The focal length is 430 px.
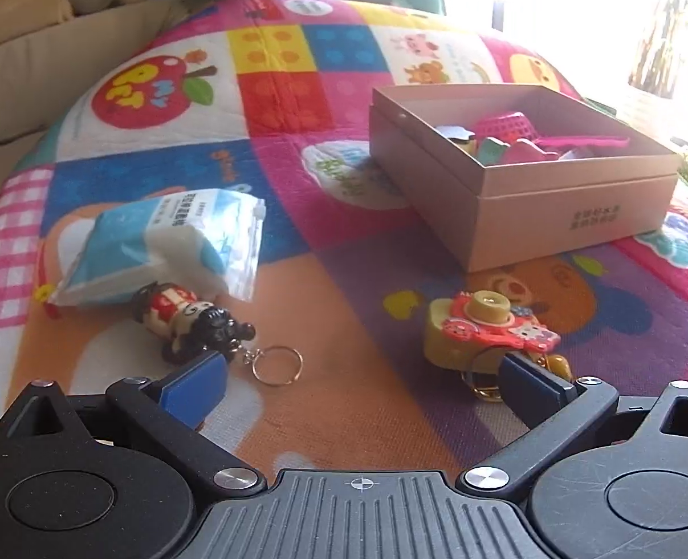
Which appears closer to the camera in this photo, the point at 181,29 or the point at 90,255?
the point at 90,255

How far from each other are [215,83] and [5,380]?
36.5cm

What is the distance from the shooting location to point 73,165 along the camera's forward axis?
0.33 meters

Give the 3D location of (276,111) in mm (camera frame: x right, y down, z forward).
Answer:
(-74, -179, 430)

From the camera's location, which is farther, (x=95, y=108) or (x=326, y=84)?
(x=326, y=84)

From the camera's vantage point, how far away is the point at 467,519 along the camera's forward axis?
0.05 meters

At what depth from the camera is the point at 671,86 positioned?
4.028 feet

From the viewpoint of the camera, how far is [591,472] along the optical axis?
0.189ft

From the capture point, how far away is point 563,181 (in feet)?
0.74

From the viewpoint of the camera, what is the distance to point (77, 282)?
207 mm

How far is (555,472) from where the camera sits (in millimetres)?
60

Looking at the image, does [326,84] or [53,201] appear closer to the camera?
[53,201]

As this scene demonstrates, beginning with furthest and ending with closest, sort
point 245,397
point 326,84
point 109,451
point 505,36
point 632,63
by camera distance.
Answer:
point 632,63
point 505,36
point 326,84
point 245,397
point 109,451

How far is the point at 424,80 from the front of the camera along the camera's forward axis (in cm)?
51.9

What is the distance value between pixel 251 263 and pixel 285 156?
0.19 m

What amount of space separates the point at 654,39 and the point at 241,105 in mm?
1782

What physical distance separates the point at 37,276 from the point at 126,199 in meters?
0.11

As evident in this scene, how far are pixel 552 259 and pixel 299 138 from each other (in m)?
0.28

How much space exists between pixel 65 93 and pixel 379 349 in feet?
3.69

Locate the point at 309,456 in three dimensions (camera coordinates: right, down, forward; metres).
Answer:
(-0.014, 0.072, 0.163)

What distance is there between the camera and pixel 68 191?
0.31 metres

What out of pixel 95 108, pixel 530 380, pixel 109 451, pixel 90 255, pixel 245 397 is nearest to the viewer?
pixel 109 451

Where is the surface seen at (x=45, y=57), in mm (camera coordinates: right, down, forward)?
(-798, -564, 802)
